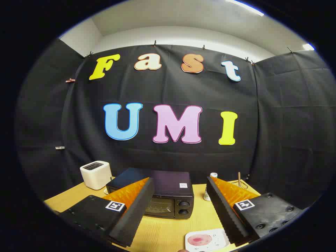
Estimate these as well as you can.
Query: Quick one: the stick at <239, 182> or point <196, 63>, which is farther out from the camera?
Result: Point <196, 63>
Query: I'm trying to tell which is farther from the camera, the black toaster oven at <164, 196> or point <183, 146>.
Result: Point <183, 146>
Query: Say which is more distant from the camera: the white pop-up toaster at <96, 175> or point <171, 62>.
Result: Point <171, 62>
